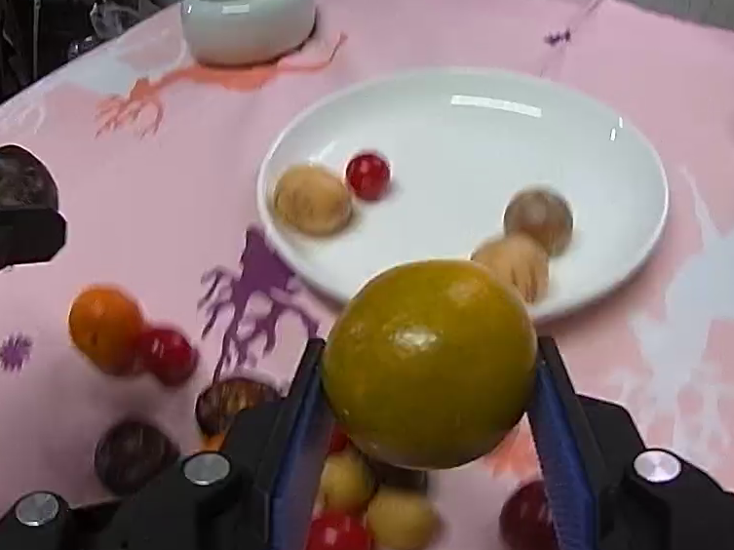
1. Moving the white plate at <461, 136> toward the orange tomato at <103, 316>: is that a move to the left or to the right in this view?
left
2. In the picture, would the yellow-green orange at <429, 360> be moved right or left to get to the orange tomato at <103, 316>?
left
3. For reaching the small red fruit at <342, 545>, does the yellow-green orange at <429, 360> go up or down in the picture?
down
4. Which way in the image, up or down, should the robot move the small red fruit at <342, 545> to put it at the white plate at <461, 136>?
up
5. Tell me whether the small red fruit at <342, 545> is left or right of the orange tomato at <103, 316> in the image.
right
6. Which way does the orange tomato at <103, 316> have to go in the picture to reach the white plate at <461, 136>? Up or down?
up
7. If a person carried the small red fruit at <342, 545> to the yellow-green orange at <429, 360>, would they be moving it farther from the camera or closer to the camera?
closer
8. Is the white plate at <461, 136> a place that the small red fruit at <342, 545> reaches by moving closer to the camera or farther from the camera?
farther
